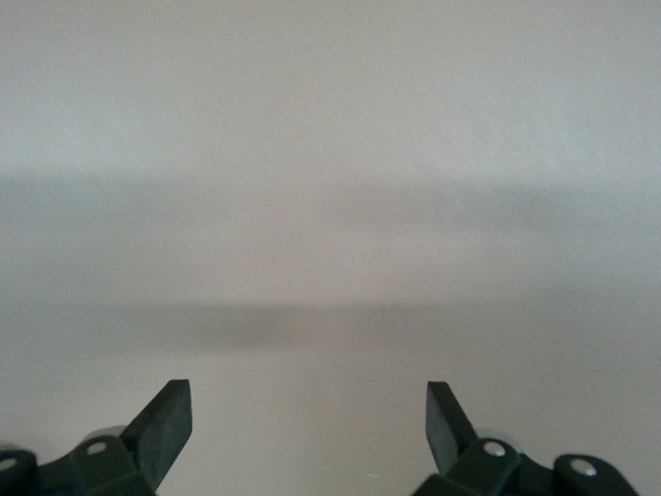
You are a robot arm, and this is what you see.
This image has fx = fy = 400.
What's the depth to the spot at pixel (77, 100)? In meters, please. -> 0.23
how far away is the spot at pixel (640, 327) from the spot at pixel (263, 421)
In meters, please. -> 0.28
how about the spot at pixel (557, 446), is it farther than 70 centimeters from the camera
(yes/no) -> no
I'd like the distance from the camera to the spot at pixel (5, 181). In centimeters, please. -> 23
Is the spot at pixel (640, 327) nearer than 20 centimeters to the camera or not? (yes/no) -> no
